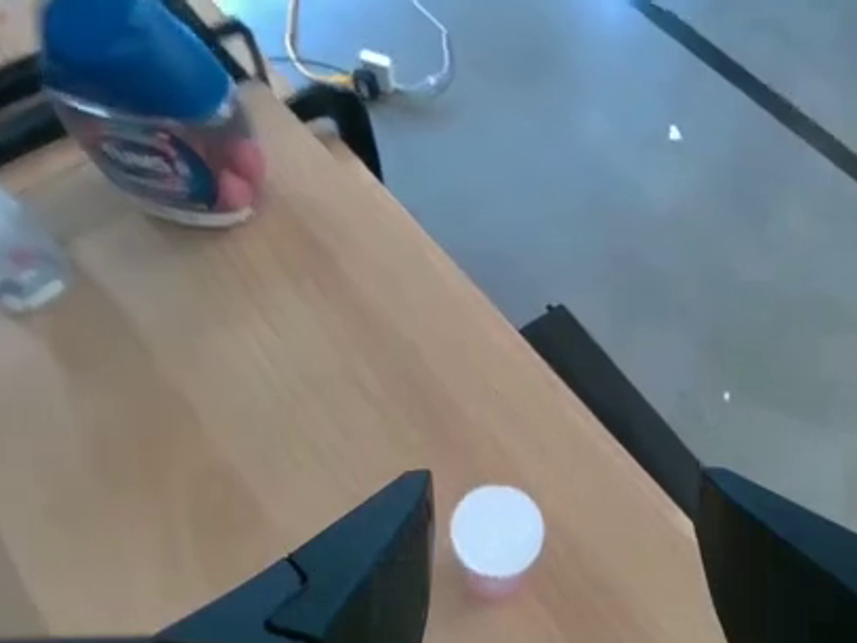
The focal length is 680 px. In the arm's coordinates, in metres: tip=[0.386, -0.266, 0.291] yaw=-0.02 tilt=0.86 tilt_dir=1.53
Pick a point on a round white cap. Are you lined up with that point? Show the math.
Round white cap: pixel (494, 517)
Spot straight below the gripper: (535, 633)
Error right in the picture ≈ -0.014 m
Error up in the picture ≈ 0.022 m
Picture right, in the arm's axes = (cos(yaw), sin(yaw)) = (cos(-0.02), sin(-0.02)) = (1.000, -0.020)
Picture up, in the arm's axes = (-sin(yaw), cos(yaw)) = (0.020, 1.000)
Move = error right × picture right + error up × picture up = -0.014 × (1.000, -0.020) + 0.022 × (0.020, 1.000) = (-0.014, 0.022) m
New position = tip + move = (0.386, -0.266) + (-0.014, 0.022) = (0.372, -0.244) m
Distance to move = √((-0.014)² + 0.022²) = 0.026 m
Lined up (within 0.02 m)? 0.026 ≥ 0.02, so no
